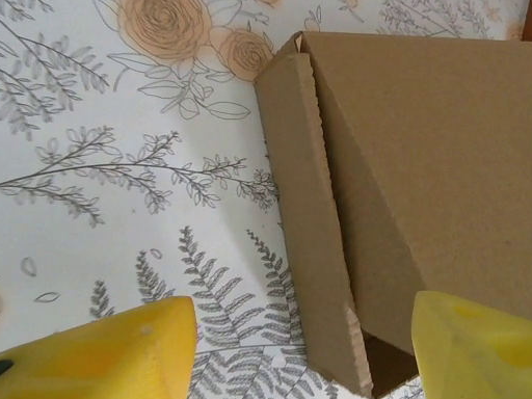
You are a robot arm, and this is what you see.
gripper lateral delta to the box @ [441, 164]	right by 0.055 m
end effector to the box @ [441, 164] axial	0.075 m
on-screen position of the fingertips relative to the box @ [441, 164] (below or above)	below
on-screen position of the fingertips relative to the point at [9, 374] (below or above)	above
